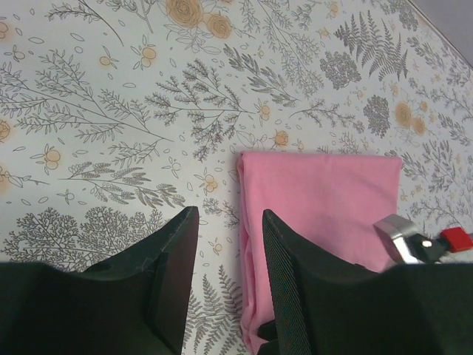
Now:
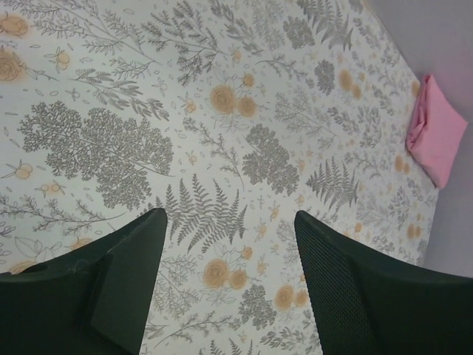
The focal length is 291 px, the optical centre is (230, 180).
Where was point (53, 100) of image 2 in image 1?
[43, 207]
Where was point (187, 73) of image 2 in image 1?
[204, 145]
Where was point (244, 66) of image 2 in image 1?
[275, 122]
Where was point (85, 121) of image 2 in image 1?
[82, 226]
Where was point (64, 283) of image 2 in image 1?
on the gripper
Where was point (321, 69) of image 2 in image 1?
[371, 107]
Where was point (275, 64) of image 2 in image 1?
[313, 113]
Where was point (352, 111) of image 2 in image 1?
[415, 150]
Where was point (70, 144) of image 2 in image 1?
[65, 257]
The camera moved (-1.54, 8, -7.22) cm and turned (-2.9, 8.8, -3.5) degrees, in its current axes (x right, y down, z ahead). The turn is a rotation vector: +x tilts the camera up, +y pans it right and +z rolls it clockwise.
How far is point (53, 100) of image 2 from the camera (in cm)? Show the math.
Match in image 1: (43, 207)
Lens distortion: small
With the camera's turn undone = (43, 207) rotated by (2.9, -8.8, 3.5) degrees = (-28, 180)
Shift in x = -28 − 53 = -81 px
Pixels from centre = -28 − 230 = -258 px
Depth = (focal length × move right − pixels from centre × move ahead) / shift = (291 × (-1.54) − (-258) × (-7.22)) / (-81) = (-448.14 − 1862.76) / (-81) = -2310.9 / (-81) = 28.5 cm
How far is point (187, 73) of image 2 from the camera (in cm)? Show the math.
Match in image 1: (204, 145)
Lens distortion: small
With the camera's turn undone = (204, 145) rotated by (2.9, -8.8, 3.5) degrees = (160, 126)
Shift in y = 126 − 73 = 53 px
Pixels from centre = 126 − 180 = -54 px
Depth = (focal length × move down − pixels from centre × move ahead) / shift = (291 × 8 − (-54) × (-7.22)) / 53 = (2328 − 389.88) / 53 = 1938.12 / 53 = 36.6 cm
